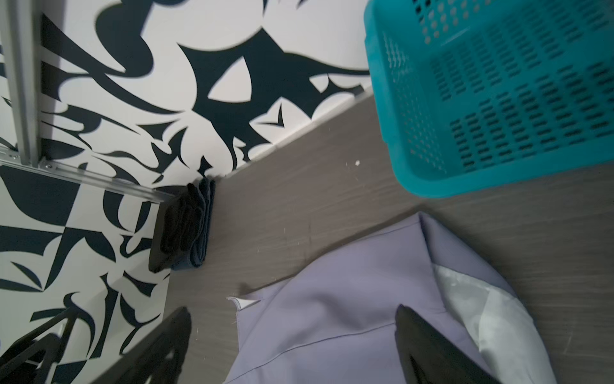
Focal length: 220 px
Q: Camera-to-pixel (385, 119) range?
A: Pixel (385, 119) lies at roughly 21.4 cm from the camera.
Q: Which is closest to the camera between pixel (164, 63) and pixel (539, 51)?
A: Of pixel (164, 63) and pixel (539, 51), the lower depth value goes to pixel (539, 51).
Q: Could you check if pixel (158, 284) is closer to the camera than 40 cm?
A: no
Q: From the camera, how far is pixel (363, 81)?
A: Seen from the camera, pixel (363, 81) lies at a depth of 38.8 cm.
